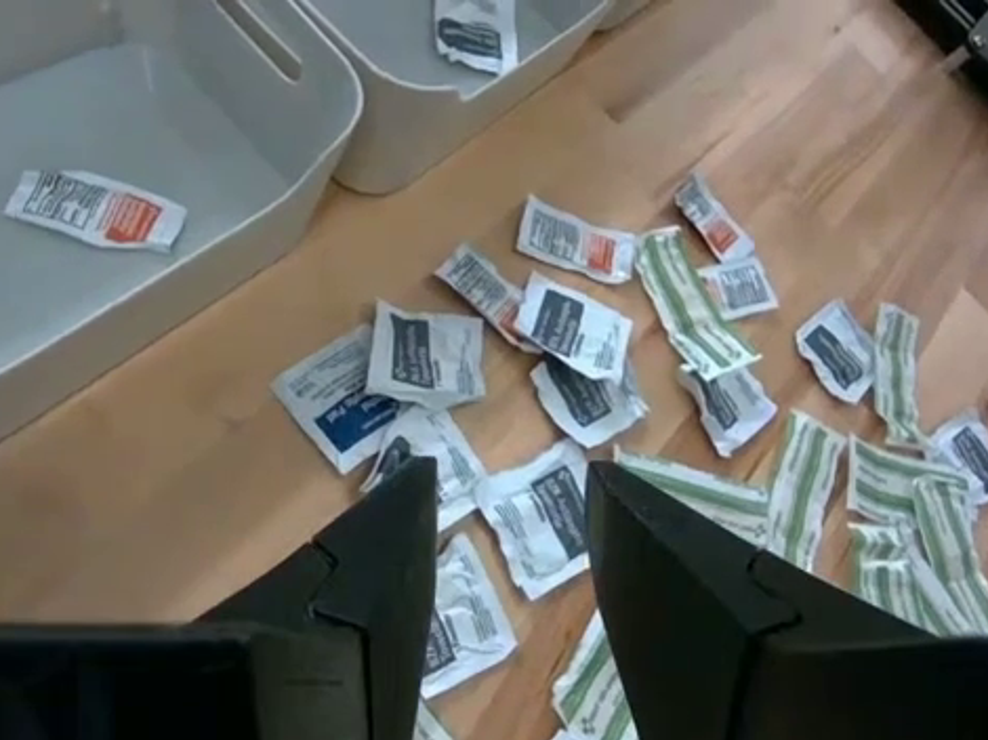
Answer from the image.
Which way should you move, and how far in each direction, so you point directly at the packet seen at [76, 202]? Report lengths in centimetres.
Just 16.2 cm left and 3.2 cm up.
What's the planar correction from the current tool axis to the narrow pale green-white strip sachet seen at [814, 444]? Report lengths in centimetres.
Move the gripper 17.5 cm right and 9.4 cm down.
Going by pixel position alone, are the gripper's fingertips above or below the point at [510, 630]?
In the photo, the gripper's fingertips are above the point at [510, 630].
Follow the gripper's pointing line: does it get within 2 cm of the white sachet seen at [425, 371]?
No
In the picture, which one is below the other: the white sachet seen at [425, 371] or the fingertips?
In the picture, the fingertips are below the white sachet seen at [425, 371].
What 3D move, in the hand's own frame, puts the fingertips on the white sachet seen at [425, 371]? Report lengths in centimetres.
Measured from the fingertips in the gripper's own frame, the white sachet seen at [425, 371] lies 2.4 cm left, 3.9 cm down and 17.9 cm forward.
